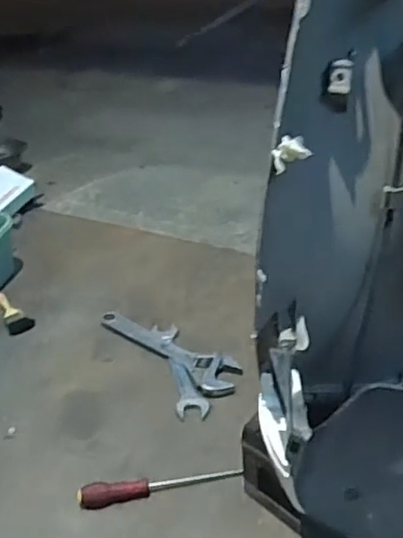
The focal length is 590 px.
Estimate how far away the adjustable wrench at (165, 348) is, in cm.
123.6
